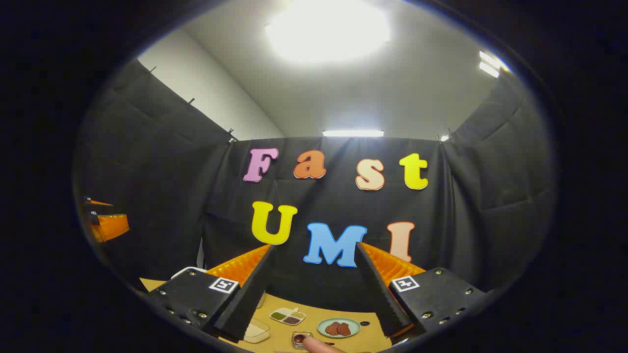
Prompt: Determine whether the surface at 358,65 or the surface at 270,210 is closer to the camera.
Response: The surface at 270,210

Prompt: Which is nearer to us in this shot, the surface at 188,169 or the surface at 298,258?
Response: The surface at 298,258

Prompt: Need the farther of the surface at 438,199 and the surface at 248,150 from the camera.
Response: The surface at 248,150

